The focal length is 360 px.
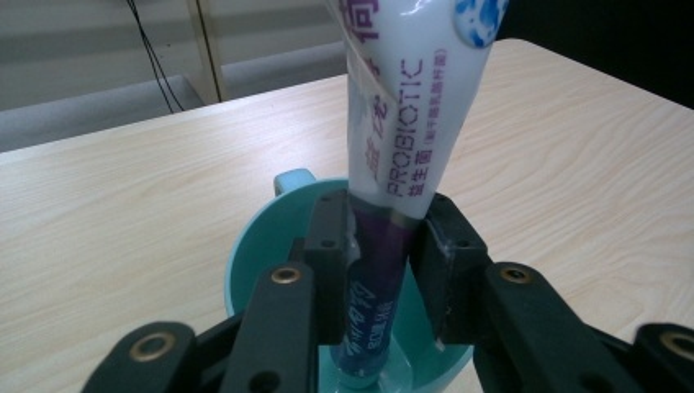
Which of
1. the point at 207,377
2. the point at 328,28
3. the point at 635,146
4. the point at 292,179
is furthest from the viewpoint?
the point at 328,28

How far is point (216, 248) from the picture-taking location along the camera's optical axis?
24.5 cm

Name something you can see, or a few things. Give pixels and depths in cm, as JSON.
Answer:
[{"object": "tube", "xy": [410, 105], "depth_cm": 5.6}]

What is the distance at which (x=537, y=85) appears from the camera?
44.2cm

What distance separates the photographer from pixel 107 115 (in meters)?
1.397

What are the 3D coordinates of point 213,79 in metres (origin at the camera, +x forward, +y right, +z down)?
(1.405, -0.531, -0.466)

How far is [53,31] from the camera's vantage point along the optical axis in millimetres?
1037

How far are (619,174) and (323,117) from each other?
0.285m

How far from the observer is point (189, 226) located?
25.8 cm

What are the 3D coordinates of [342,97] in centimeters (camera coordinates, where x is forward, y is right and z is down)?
(40.1, -0.5, -11.2)

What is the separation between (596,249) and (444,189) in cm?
11.8

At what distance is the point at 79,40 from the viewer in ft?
3.550

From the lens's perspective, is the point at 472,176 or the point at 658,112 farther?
the point at 658,112

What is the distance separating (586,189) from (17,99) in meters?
1.484

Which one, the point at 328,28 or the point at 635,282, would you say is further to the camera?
the point at 328,28

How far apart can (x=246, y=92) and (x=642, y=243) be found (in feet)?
5.274

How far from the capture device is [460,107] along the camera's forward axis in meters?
0.058

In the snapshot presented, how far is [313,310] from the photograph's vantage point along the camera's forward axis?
63 millimetres
